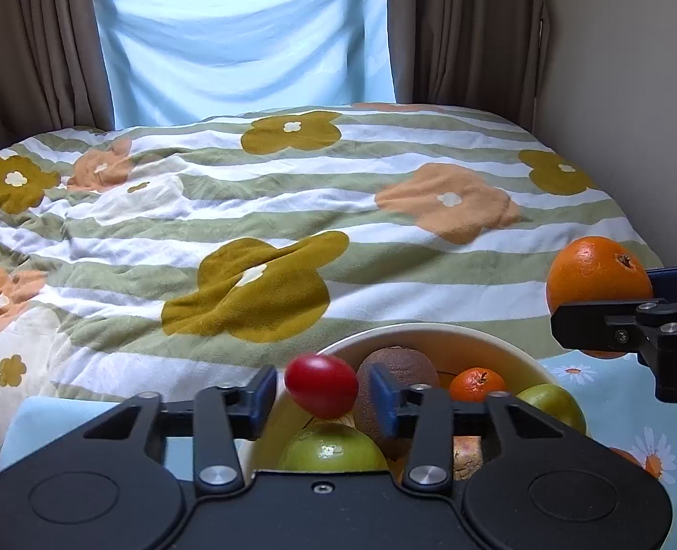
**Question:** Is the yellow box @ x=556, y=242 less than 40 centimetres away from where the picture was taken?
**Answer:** This photo doesn't show any yellow box.

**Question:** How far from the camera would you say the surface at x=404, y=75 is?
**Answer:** 114.5 centimetres

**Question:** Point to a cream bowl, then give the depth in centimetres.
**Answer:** x=424, y=331, 20.8 centimetres

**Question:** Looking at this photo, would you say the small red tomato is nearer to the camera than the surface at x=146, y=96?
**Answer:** yes

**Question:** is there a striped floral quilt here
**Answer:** yes

